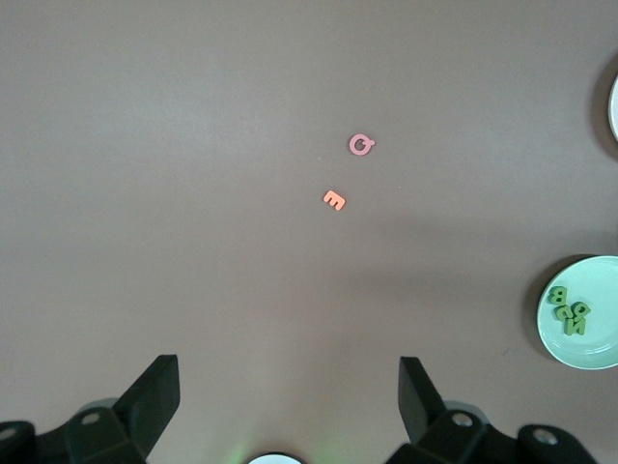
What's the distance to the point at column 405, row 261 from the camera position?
0.632 m

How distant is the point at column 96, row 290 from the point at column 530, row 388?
0.795 m

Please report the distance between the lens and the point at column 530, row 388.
0.668 m

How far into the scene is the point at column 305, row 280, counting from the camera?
0.643 m

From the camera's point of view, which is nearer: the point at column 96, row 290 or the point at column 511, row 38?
The point at column 511, row 38

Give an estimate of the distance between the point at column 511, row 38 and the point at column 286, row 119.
0.365 m

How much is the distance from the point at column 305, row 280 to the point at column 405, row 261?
0.172 m

